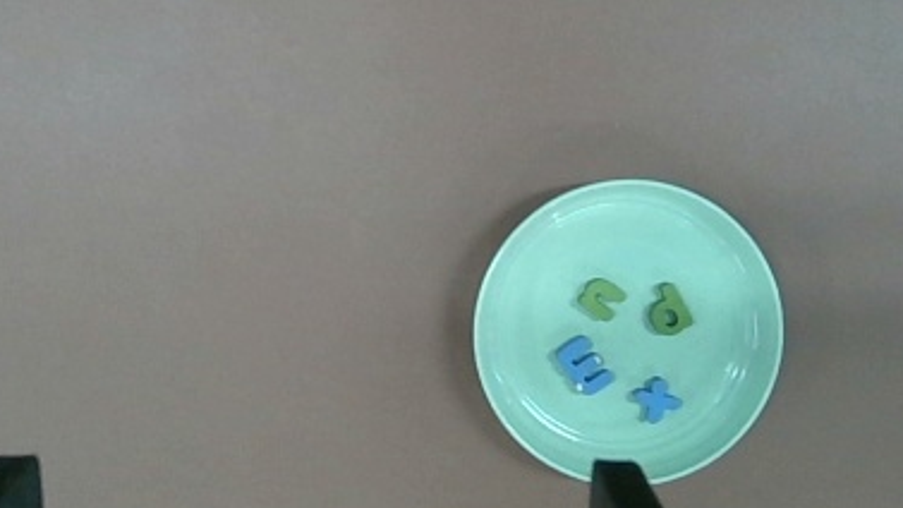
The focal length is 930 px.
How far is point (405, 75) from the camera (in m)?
0.62
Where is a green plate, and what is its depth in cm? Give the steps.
Pixel: (576, 403)
Edge pixels: (475, 330), (782, 330)
Span in the image = 782 - 475 = 307 px
Physical span ≈ 19.8 cm
Distance from the camera = focal length × physical span / span in the image = 930 × 19.8 / 307 = 60.0 cm
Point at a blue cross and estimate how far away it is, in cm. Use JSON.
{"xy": [650, 396], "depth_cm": 61.3}
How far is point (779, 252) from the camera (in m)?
0.62
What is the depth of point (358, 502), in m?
0.63
